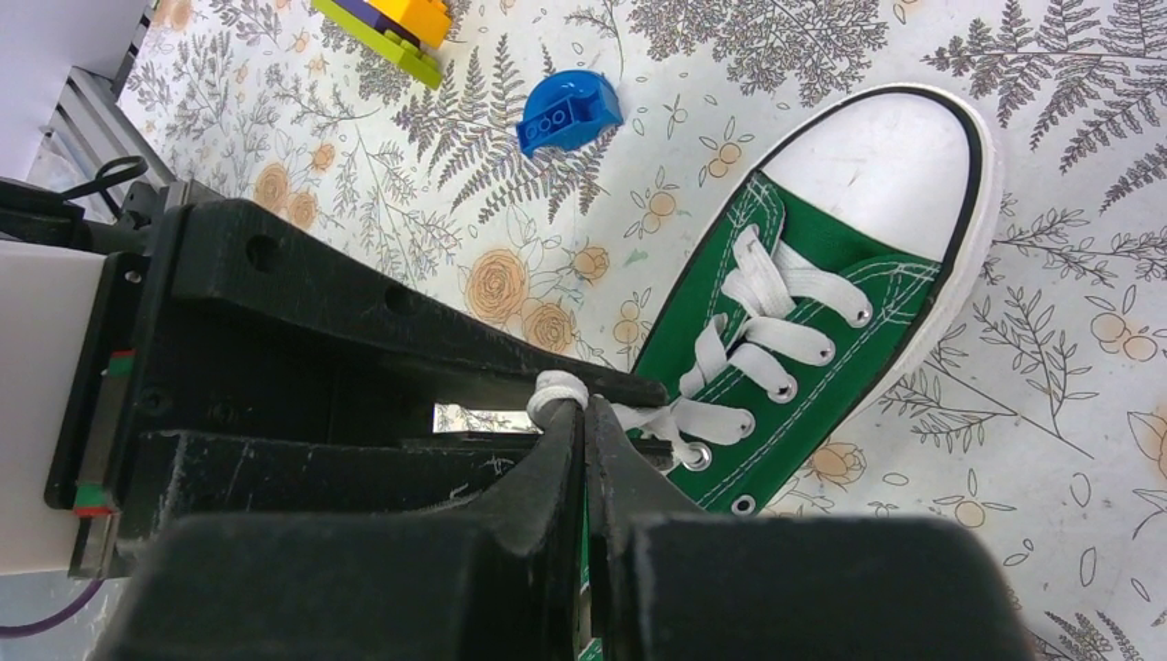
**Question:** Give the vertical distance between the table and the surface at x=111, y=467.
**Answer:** Its height is 20 cm.

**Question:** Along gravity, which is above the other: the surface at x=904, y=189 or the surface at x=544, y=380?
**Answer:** It's the surface at x=544, y=380.

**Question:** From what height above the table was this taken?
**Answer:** The camera is at 25 cm.

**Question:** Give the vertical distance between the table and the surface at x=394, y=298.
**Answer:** It's 15 cm up.

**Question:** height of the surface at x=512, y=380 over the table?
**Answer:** Its height is 13 cm.

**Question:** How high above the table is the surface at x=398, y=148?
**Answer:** It's 0 cm up.

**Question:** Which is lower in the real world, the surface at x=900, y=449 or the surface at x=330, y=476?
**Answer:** It's the surface at x=900, y=449.

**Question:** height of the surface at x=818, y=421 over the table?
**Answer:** It's 4 cm up.

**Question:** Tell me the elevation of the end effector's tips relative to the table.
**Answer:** I'd estimate 12 cm.

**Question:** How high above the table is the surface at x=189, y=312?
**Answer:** It's 19 cm up.

